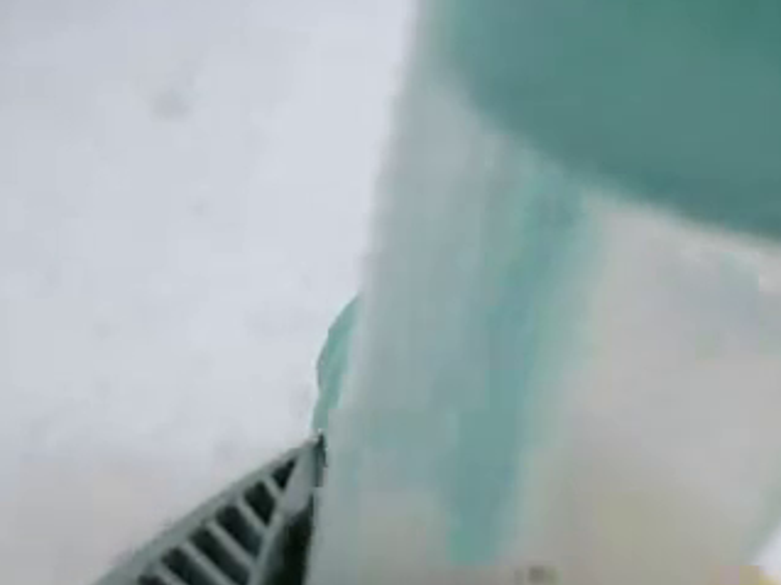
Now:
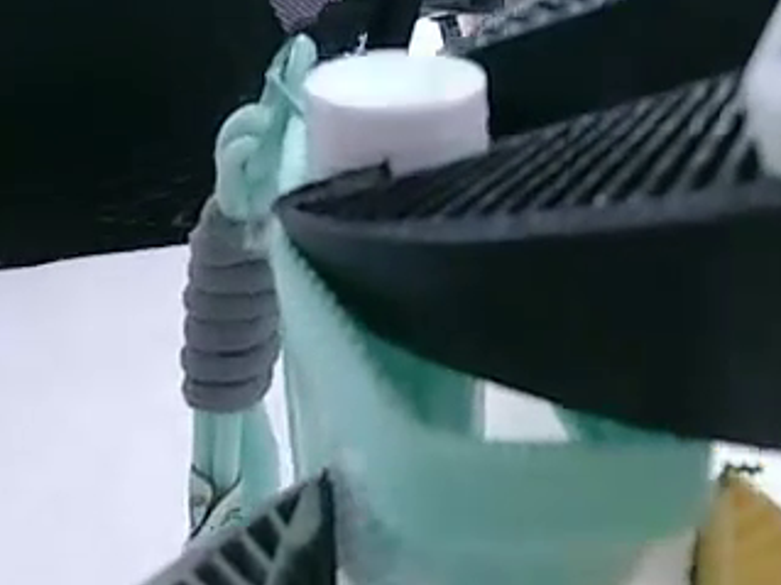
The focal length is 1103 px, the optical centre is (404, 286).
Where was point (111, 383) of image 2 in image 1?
[101, 145]
